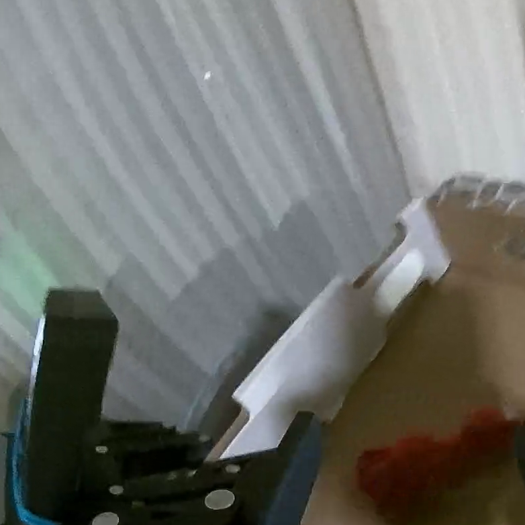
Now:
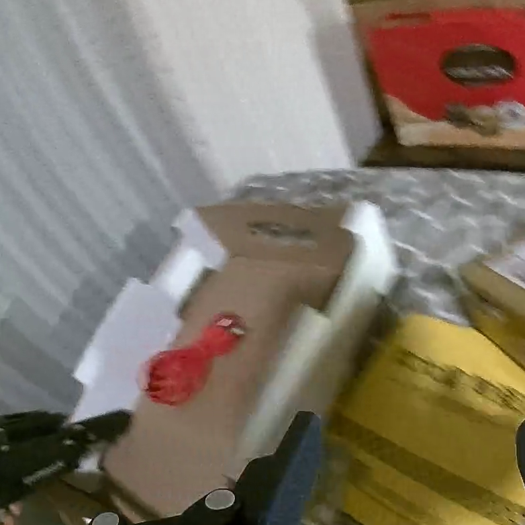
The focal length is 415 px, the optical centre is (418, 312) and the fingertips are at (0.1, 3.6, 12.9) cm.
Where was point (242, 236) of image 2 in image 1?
[480, 248]
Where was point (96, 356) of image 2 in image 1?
[271, 377]
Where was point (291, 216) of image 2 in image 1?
out of view
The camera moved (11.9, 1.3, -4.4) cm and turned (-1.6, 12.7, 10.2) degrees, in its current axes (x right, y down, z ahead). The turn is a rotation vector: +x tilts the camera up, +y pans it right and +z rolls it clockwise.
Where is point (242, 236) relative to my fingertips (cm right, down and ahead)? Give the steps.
Match in image 1: (480, 248)
Lens distortion: too large to triangulate
Depth ~ 31.2 cm
Right of the camera ~ -14.3 cm
Down from the camera ~ -6.2 cm
From the fingertips = (right, down, depth) - fingertips = (-14.3, -6.2, 31.2) - (0.1, 3.6, 12.9) = (-14.4, -9.8, 18.3) cm
Between the fingers? no
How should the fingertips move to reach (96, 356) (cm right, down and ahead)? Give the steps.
Match in image 1: (271, 377)
Lens distortion: too large to triangulate
Depth ~ 23.3 cm
Right of the camera ~ -23.5 cm
Down from the camera ~ 3.2 cm
From the fingertips = (right, down, depth) - fingertips = (-23.5, 3.2, 23.3) - (0.1, 3.6, 12.9) = (-23.6, -0.4, 10.4) cm
Between the fingers? no
